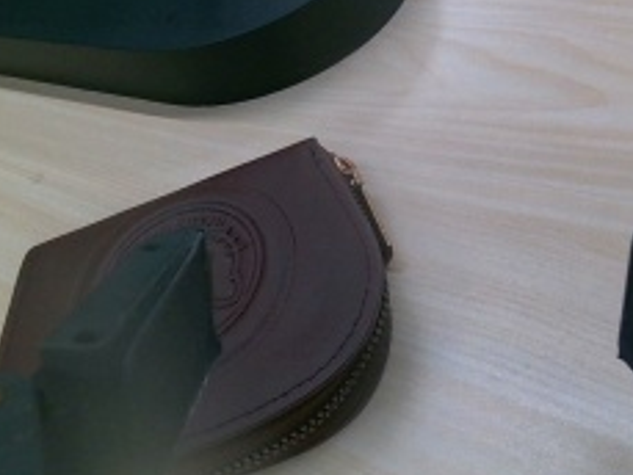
Q1. If you stretched a string from pixel (562, 382) straight to pixel (617, 390), how long would it be?
A1. Straight line: 1.3 centimeters.

Q2. How far away from the viewer does pixel (562, 382) sit?
A2. It's 14.4 centimeters away.

Q3. Please determine how far apart the dark brown leather zip pouch at (236, 296) and pixel (272, 418) are.
A3. Estimated: 3.5 centimeters.

Q4. i need the depth for the dark brown leather zip pouch at (236, 296)
A4. Around 15.6 centimeters.

Q5. Would you say pixel (280, 396) sits under 9 centimeters away from the camera? (yes/no)
A5. no

